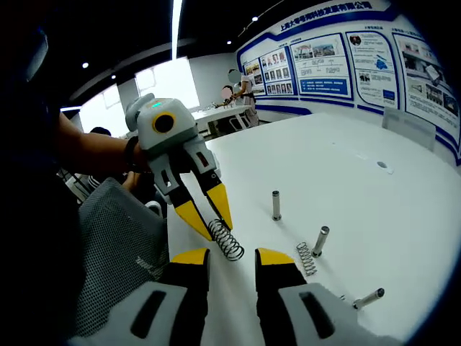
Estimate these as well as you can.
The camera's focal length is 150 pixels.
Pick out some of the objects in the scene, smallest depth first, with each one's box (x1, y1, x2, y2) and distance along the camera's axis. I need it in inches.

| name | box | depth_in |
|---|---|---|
| silver metal pin | [311, 226, 330, 257] | 6.7 |
| silver metal pin | [272, 190, 282, 221] | 9.8 |

